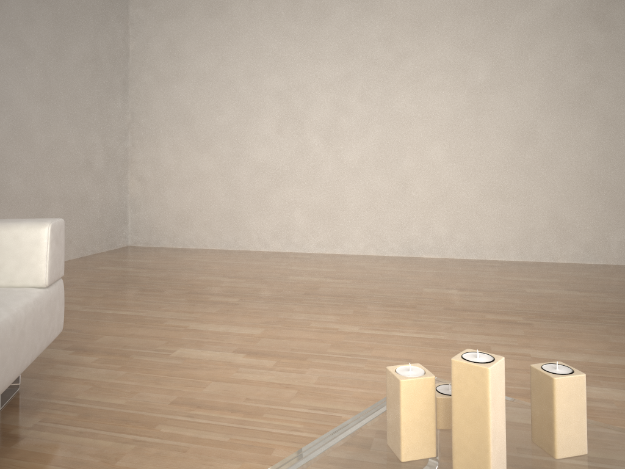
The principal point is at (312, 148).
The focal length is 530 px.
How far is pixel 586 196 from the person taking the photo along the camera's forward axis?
4.10m

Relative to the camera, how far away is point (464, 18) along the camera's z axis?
438 centimetres

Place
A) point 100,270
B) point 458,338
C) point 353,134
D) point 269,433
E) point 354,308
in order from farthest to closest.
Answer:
point 353,134, point 100,270, point 354,308, point 458,338, point 269,433

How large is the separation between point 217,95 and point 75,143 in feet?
4.21

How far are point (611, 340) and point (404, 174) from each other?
7.61ft

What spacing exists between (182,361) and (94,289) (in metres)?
1.48

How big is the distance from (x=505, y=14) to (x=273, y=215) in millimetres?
2574

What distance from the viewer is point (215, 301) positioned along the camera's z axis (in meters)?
2.98

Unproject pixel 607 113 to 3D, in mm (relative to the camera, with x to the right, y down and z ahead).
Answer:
(2253, -267, 4080)

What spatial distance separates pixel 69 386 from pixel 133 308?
1021mm

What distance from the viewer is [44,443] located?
1.45m

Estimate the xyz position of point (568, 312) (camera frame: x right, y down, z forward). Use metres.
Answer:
(1.30, 0.83, 2.72)

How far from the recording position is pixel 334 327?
2.49 metres

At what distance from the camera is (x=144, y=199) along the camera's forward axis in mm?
5114

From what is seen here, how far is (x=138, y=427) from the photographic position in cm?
154

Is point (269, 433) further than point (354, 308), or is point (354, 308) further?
point (354, 308)

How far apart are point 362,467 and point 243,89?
4.20 meters

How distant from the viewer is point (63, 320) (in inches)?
71.9

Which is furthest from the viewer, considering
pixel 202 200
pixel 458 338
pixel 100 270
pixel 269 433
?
pixel 202 200

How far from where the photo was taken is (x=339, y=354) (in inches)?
84.0

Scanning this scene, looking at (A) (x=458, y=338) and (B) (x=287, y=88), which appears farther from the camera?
(B) (x=287, y=88)

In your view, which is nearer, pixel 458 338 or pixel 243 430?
pixel 243 430

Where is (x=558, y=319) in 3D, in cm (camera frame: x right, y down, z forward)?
(120, 83, 260)
